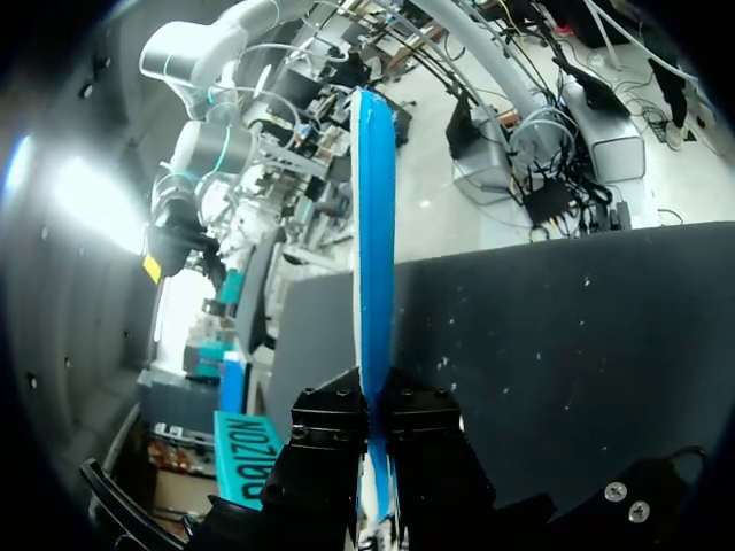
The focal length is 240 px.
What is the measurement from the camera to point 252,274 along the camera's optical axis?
1622mm

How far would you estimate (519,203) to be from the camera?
777mm

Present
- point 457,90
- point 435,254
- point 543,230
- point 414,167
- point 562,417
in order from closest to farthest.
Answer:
point 562,417, point 543,230, point 457,90, point 435,254, point 414,167

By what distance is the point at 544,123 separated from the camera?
1.636ft

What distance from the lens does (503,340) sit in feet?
0.552

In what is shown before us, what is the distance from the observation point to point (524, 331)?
156mm

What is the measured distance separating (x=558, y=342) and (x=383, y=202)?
0.156 metres

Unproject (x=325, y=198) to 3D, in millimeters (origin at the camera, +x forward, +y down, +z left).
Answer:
(2167, -793, 461)

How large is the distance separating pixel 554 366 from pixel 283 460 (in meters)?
0.170

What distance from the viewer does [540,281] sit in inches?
6.11

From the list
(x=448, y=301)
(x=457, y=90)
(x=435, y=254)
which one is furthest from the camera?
(x=435, y=254)

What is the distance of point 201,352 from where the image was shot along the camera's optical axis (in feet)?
4.738

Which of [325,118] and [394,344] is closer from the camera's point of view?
[394,344]

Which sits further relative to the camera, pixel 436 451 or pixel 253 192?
pixel 253 192

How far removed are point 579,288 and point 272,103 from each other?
2.340m

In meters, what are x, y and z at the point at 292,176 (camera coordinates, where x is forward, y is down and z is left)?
(3.596, -1.755, 1.362)

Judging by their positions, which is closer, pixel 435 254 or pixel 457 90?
pixel 457 90

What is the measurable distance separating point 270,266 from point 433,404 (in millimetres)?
1250

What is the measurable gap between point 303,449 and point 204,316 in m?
5.404

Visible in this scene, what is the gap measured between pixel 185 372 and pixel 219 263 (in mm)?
1763

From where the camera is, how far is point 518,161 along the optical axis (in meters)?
0.668

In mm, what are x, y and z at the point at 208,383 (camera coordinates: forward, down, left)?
(1395, 767, 1249)

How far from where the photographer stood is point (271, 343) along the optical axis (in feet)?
3.887
